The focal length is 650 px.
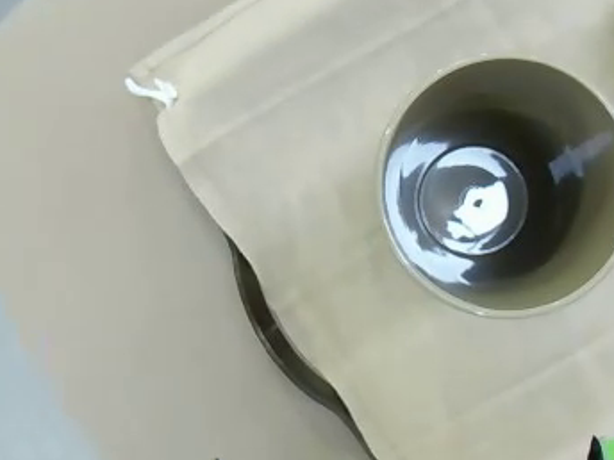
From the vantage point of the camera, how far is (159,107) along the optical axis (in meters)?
0.39

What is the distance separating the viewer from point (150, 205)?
39.6 centimetres

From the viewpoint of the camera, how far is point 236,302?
0.39 m

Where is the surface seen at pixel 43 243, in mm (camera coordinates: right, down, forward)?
(-177, 8, 410)

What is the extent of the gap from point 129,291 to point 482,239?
221 millimetres

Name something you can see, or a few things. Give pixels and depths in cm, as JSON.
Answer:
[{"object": "tall tan handleless cup", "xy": [509, 184], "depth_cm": 30.5}]

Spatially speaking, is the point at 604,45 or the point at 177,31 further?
the point at 177,31

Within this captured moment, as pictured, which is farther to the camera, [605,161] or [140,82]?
[140,82]

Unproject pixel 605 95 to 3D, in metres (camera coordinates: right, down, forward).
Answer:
(0.172, -0.080, 0.342)

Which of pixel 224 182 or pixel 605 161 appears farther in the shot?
pixel 224 182

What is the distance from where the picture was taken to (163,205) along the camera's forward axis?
1.294ft

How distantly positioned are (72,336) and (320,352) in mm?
168

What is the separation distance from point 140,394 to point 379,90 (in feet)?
0.79

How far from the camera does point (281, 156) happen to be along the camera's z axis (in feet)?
1.22

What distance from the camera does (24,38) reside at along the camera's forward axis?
0.41 m

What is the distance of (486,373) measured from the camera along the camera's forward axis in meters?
0.36

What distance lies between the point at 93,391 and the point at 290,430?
0.13 m

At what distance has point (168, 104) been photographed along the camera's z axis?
0.39 m
